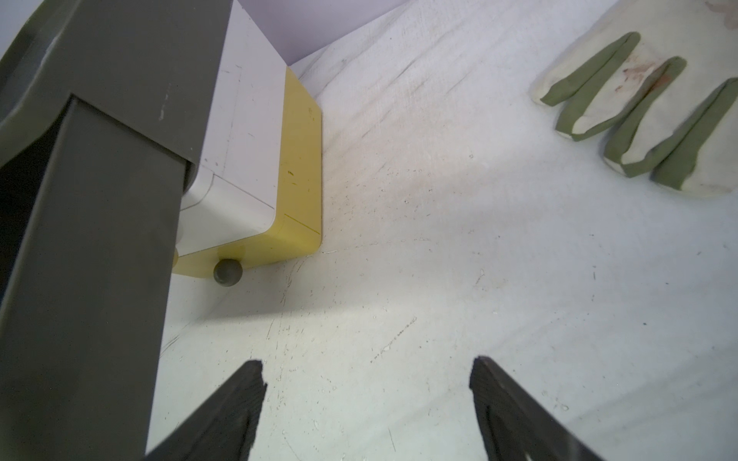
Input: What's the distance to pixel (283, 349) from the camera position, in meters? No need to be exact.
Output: about 0.27 meters
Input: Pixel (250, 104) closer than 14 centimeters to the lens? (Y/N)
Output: N
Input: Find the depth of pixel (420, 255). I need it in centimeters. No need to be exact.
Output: about 24 centimeters
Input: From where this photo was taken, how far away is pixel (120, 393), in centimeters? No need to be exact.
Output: about 11 centimeters
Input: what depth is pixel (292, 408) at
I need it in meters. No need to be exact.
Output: about 0.25 meters
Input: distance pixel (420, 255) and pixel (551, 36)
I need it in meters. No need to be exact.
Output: about 0.24 meters
